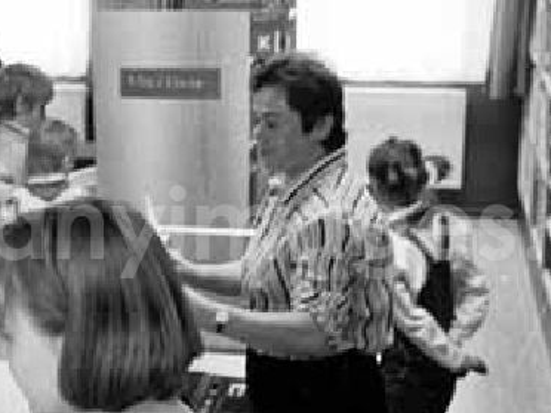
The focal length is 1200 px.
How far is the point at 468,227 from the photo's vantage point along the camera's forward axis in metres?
3.78

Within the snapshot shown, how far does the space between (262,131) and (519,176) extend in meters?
6.11

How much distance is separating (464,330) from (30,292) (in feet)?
8.03

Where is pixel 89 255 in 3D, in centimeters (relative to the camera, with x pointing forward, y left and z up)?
(125, 19, -5)

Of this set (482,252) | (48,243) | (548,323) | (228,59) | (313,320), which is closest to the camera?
(48,243)

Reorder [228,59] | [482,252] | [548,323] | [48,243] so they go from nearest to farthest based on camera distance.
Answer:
[48,243] → [228,59] → [548,323] → [482,252]

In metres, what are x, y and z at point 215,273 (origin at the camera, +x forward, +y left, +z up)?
(3.00, 0.15, -0.17)

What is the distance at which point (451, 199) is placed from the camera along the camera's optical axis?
8.58m

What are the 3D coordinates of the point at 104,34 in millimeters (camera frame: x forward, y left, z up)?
(3223, 459, 463)

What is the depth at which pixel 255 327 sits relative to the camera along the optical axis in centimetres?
243

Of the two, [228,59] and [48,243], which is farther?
[228,59]

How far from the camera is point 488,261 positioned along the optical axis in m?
7.47

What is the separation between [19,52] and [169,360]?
7763mm

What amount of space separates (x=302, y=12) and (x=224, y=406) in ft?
20.1

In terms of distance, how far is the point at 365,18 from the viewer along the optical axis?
27.4ft

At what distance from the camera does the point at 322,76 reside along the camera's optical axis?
2580 millimetres

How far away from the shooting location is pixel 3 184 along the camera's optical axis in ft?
13.1

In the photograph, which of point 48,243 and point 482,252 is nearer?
point 48,243

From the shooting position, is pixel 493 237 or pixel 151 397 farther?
pixel 493 237

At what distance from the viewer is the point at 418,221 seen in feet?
11.9

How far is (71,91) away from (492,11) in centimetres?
291

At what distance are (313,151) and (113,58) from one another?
0.90 metres

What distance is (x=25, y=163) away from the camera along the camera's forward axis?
4.31 m
